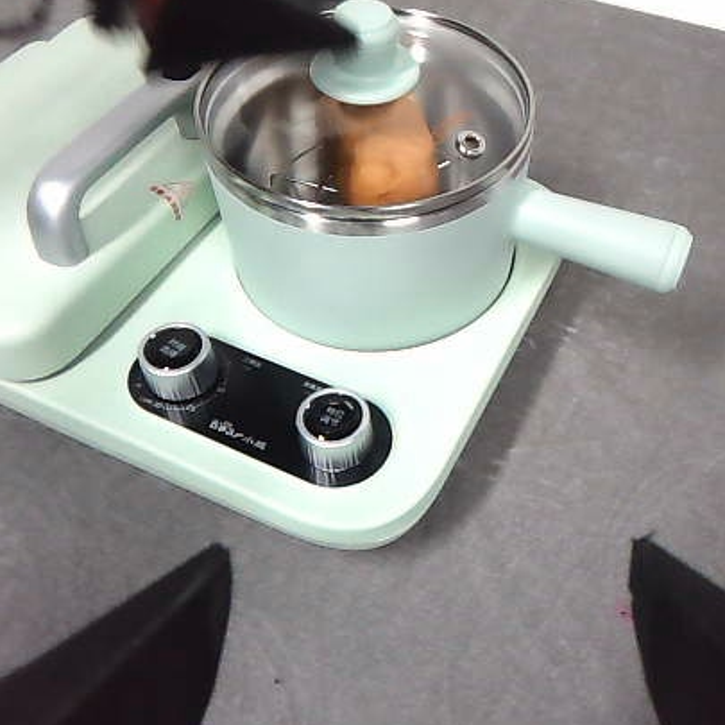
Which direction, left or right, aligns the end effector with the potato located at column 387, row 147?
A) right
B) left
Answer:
B
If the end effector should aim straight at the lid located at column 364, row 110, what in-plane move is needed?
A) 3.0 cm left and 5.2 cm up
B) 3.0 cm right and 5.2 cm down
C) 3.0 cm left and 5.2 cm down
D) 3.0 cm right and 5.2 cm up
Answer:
A
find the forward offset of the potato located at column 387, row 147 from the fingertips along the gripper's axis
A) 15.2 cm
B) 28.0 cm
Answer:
B
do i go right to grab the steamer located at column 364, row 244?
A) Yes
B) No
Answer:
B
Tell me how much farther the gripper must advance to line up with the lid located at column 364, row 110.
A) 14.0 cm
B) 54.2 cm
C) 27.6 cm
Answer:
C
